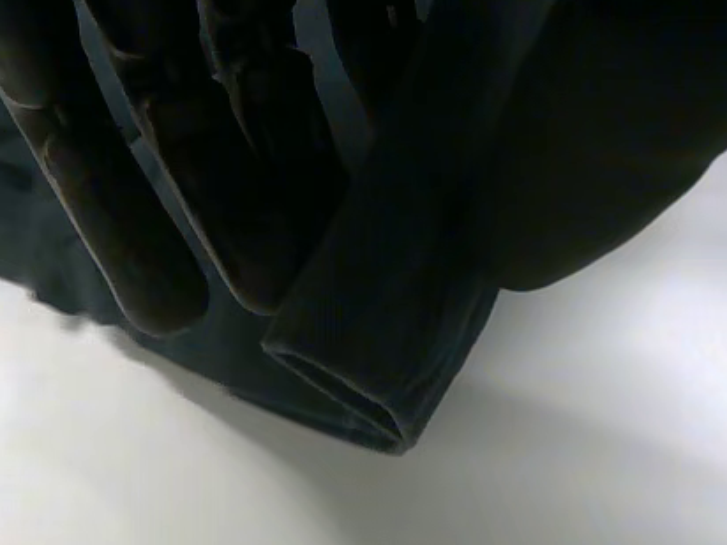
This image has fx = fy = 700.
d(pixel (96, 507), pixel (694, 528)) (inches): 8.8
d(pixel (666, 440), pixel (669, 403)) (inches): 0.5
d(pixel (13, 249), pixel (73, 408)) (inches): 4.5
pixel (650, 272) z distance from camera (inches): 10.5
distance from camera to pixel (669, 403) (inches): 9.4
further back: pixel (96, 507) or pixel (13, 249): pixel (13, 249)
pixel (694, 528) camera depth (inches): 8.5
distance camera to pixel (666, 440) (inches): 9.2
